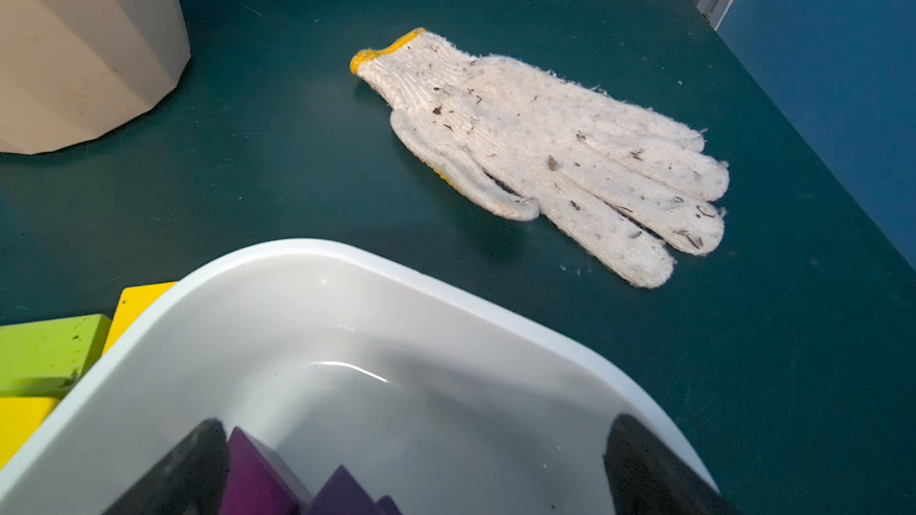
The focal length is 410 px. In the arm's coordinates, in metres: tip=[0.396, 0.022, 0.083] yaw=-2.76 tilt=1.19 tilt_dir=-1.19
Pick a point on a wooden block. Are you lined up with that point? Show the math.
Wooden block: at (32, 359)
Spot straight below the gripper: (408, 497)
Error right in the picture ≈ -0.151 m
Error up in the picture ≈ 0.041 m
Picture right, in the arm's axes = (cos(yaw), sin(yaw)) = (cos(-2.76), sin(-2.76)) = (-0.928, -0.372)
Picture up, in the arm's axes = (-sin(yaw), cos(yaw)) = (0.372, -0.928)
Move = error right * picture right + error up * picture up = -0.151 * (-0.928, -0.372) + 0.041 * (0.372, -0.928) = (0.155, 0.018) m
Target = tip + move = (0.396, 0.022) + (0.155, 0.018) = (0.551, 0.040) m
Length of the move = sqrt(0.155^2 + 0.018^2) = 0.156 m
Lined up (within 0.02 m)? 0.156 >= 0.02, so no
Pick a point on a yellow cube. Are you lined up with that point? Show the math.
Yellow cube: at (0, 422)
Spot straight below the gripper: (408, 497)
Error right in the picture ≈ -0.136 m
Error up in the picture ≈ 0.016 m
Picture right, in the arm's axes = (cos(yaw), sin(yaw)) = (cos(-2.76), sin(-2.76)) = (-0.928, -0.372)
Picture up, in the arm's axes = (-sin(yaw), cos(yaw)) = (0.372, -0.928)
Move = error right * picture right + error up * picture up = -0.136 * (-0.928, -0.372) + 0.016 * (0.372, -0.928) = (0.132, 0.036) m
Target = tip + move = (0.396, 0.022) + (0.132, 0.036) = (0.528, 0.058) m
Length of the move = sqrt(0.132^2 + 0.036^2) = 0.137 m
Lined up (within 0.02 m)? 0.137 >= 0.02, so no
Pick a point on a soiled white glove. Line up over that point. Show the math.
Soiled white glove: at (534, 144)
Spot straight below the gripper: (408, 497)
Error right in the picture ≈ 0.076 m
Error up in the picture ≈ 0.169 m
Picture right, in the arm's axes = (cos(yaw), sin(yaw)) = (cos(-2.76), sin(-2.76)) = (-0.928, -0.372)
Picture up, in the arm's axes = (-sin(yaw), cos(yaw)) = (0.372, -0.928)
Move = error right * picture right + error up * picture up = 0.076 * (-0.928, -0.372) + 0.169 * (0.372, -0.928) = (-0.008, -0.185) m
Target = tip + move = (0.396, 0.022) + (-0.008, -0.185) = (0.388, -0.163) m
Length of the move = sqrt((-0.008)^2 + (-0.185)^2) = 0.185 m
Lined up before the move (within 0.02 m)? 0.185 >= 0.02, so no
